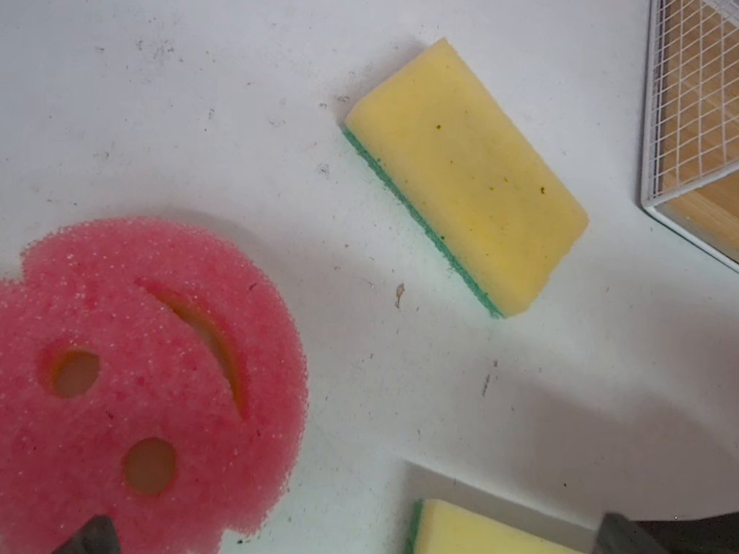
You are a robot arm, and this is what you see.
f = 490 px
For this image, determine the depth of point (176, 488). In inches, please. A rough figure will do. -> I'd say 5 inches.
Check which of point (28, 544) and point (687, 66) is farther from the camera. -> Point (687, 66), by depth.
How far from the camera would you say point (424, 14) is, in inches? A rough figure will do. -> Around 11 inches.
